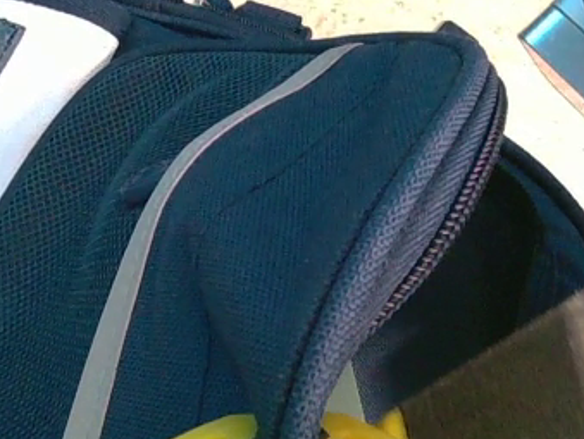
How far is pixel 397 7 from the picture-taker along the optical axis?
429mm

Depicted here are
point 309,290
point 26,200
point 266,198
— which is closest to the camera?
point 309,290

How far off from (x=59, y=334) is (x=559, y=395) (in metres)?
0.11

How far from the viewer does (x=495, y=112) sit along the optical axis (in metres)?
0.10

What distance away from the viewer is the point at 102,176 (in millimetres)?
173

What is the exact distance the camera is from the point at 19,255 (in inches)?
6.54

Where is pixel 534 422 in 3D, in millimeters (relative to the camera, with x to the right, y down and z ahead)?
(37, 31, 103)

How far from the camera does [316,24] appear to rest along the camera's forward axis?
412 millimetres

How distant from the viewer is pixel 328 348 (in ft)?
0.26

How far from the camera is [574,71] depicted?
0.431 ft

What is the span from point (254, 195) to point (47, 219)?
80 millimetres

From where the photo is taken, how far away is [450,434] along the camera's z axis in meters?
0.11

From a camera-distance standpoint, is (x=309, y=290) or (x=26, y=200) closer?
(x=309, y=290)

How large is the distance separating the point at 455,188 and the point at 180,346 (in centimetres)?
5.9

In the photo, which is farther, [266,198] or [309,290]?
[266,198]

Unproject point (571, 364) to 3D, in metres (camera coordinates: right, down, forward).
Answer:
(0.041, 0.021, 0.101)

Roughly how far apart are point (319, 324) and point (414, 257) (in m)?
0.02

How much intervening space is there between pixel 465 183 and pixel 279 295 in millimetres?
31

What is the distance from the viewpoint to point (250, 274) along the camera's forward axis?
3.87 inches

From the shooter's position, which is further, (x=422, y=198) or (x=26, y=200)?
(x=26, y=200)

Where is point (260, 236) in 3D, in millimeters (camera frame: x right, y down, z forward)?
(-5, 3, 103)

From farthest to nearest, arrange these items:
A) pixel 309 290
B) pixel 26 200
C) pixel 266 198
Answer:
pixel 26 200 → pixel 266 198 → pixel 309 290
